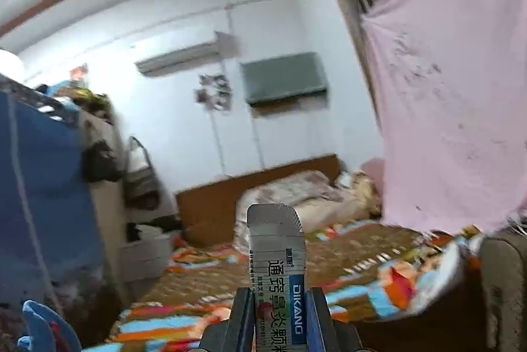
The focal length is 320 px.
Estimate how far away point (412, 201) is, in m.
1.575
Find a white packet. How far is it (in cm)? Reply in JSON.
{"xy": [276, 235], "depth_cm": 12.1}
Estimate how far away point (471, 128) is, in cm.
101.5
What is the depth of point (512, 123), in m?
0.787
